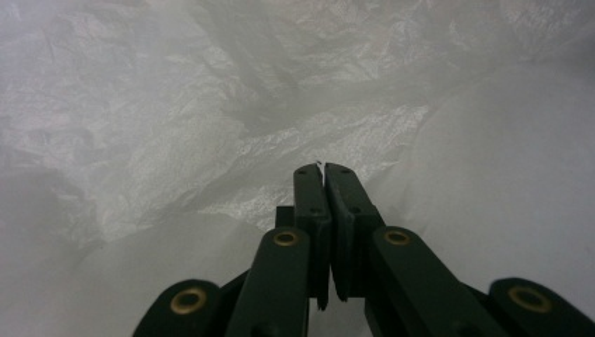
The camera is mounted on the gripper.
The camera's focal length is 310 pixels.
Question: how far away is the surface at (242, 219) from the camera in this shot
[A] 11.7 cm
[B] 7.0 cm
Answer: A

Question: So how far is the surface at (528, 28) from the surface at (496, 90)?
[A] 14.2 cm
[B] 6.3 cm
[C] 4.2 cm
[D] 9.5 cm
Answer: C

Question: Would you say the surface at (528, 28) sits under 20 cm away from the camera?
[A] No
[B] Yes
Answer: B

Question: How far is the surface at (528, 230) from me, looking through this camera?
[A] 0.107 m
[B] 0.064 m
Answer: A

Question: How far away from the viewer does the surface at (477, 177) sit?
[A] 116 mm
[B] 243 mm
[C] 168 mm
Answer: A

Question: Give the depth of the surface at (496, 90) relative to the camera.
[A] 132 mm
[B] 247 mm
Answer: A

